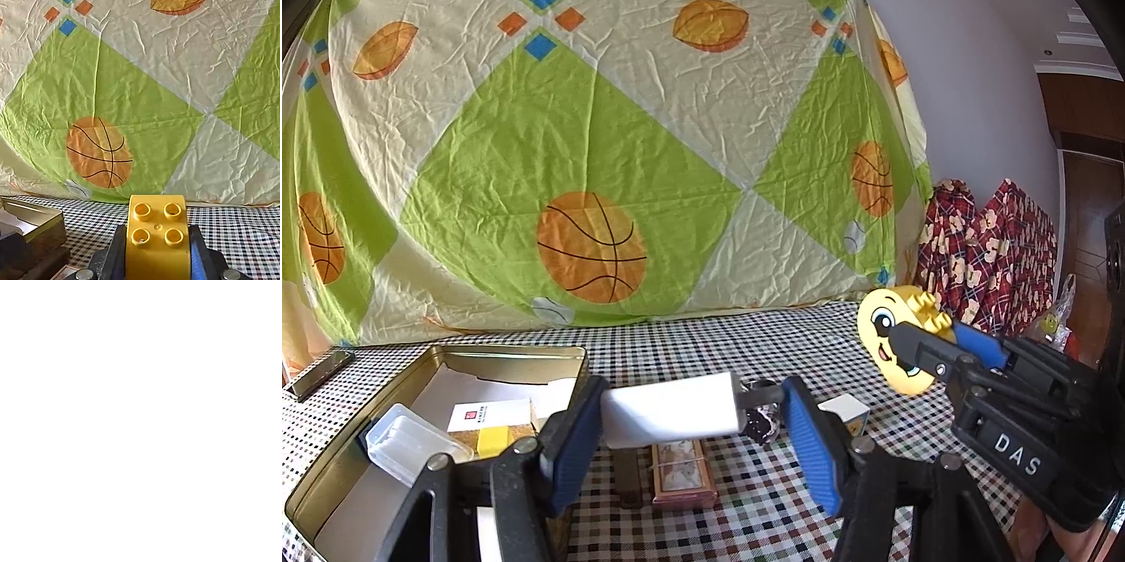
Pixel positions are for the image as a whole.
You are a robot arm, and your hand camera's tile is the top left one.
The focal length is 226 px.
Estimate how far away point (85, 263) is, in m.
0.294
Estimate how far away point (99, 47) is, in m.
0.435
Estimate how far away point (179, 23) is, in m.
0.416
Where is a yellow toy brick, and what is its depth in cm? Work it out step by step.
Position in the image: (157, 244)
Edge pixels: (125, 245), (189, 245)
Span in the image = 189 - 125 = 64 px
Physical span ~ 3.0 cm
Distance = focal length * physical span / span in the image = 226 * 3.0 / 64 = 10.6 cm
